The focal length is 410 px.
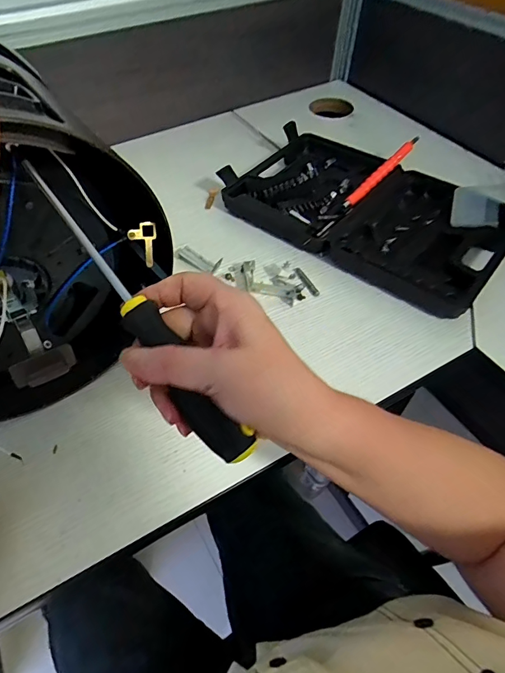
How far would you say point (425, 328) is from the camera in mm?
470

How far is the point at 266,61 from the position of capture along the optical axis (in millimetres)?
808

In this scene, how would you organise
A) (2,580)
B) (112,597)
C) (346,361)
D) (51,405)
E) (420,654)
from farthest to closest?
(112,597) > (346,361) > (51,405) > (2,580) > (420,654)

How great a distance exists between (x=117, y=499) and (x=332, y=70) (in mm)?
866

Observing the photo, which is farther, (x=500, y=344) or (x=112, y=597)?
(x=112, y=597)

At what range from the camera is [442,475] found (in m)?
0.273

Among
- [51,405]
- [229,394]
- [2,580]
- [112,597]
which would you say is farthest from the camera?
[112,597]

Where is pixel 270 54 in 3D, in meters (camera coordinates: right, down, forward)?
(0.033, -0.536, 0.801)

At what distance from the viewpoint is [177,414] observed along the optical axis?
22.2cm

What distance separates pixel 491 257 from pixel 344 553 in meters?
0.405

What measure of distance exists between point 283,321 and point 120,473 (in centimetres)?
22.2

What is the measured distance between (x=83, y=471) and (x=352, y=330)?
0.308 meters

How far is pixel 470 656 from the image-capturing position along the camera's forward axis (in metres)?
0.224

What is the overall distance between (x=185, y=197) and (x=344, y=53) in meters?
0.477

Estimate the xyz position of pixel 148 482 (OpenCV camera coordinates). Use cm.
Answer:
(-9.1, 12.8, 35.4)

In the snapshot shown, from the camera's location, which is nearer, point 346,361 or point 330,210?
point 346,361

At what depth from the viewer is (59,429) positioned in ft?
1.216

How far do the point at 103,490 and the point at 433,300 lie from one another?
387 millimetres

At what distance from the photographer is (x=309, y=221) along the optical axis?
534 mm

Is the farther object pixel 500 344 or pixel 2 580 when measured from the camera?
pixel 500 344

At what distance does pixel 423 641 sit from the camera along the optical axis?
24.4 centimetres

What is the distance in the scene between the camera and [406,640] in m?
0.250

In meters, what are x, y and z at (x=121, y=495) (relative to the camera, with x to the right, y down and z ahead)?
(-0.112, 0.137, 0.346)
